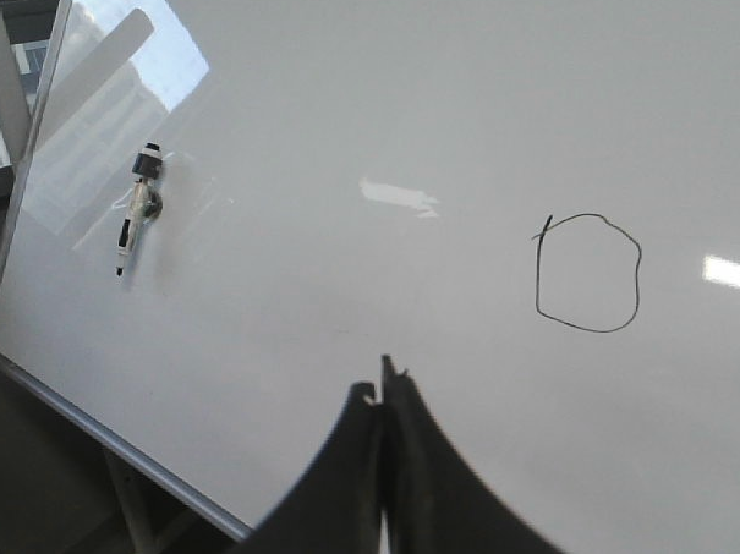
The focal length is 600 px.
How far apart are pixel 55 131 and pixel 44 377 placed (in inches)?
11.72

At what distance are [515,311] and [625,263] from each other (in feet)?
0.259

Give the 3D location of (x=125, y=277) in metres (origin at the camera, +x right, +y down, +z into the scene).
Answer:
(-0.264, 0.000, 0.657)

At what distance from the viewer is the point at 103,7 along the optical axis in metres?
0.698

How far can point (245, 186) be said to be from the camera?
1.868 feet

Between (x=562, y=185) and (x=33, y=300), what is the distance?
0.650m

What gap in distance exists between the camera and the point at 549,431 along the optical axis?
408 millimetres

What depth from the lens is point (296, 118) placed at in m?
0.539

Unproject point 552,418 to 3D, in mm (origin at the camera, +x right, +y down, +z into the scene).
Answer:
(122, 95, 408)

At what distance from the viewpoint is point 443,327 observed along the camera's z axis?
0.454m

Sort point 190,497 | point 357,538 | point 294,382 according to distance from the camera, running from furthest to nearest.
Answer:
point 190,497
point 294,382
point 357,538

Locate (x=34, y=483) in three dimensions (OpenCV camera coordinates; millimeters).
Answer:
(-578, 356, 1061)

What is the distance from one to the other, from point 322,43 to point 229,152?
0.454 ft

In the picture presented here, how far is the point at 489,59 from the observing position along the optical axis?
1.451ft

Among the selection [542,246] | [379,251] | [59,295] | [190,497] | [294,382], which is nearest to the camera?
[542,246]

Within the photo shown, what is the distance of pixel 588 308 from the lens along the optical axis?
39.8 cm

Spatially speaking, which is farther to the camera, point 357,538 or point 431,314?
point 431,314

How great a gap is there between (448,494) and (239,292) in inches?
20.08

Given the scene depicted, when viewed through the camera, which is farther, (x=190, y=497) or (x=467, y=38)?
(x=190, y=497)

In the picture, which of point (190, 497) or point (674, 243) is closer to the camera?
point (674, 243)

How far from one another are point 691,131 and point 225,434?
0.454 m

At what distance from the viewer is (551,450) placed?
40.8 cm

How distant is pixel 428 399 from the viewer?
1.503 ft
